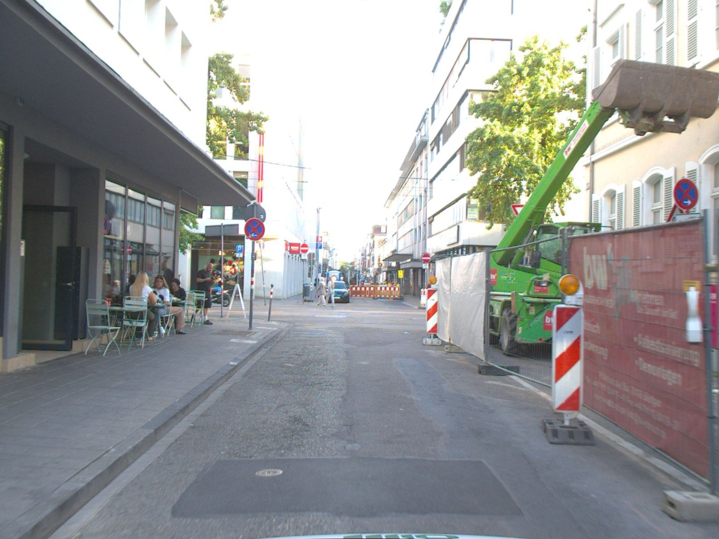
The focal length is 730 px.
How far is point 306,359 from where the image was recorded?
1366 centimetres

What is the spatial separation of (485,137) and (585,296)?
3062cm

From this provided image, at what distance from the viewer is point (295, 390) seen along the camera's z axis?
9970 millimetres

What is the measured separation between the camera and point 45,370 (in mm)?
10246

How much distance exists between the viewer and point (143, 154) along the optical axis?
1356cm

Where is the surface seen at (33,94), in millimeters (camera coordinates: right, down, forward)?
(-4169, -2125, 9275)

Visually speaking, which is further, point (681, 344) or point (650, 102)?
point (650, 102)

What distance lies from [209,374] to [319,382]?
172 cm

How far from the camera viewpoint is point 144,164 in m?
14.7

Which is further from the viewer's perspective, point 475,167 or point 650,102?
point 475,167

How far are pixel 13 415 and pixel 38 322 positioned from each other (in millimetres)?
5597

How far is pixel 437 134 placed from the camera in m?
58.8

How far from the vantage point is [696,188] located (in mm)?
13848

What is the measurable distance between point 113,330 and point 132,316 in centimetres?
58

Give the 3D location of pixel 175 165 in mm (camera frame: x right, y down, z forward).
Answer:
(-3746, -2021, 14816)

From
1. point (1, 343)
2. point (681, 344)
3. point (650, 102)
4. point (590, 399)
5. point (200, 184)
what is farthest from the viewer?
point (200, 184)

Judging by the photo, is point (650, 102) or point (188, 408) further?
point (650, 102)

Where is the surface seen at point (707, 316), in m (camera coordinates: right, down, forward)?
(2.43, 0.32, 5.06)

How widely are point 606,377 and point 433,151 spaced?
2144 inches

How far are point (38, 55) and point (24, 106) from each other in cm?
259

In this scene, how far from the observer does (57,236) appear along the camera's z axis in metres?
12.6

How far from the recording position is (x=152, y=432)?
6.98 m

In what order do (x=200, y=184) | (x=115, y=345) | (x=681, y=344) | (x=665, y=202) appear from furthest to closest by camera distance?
(x=200, y=184), (x=665, y=202), (x=115, y=345), (x=681, y=344)
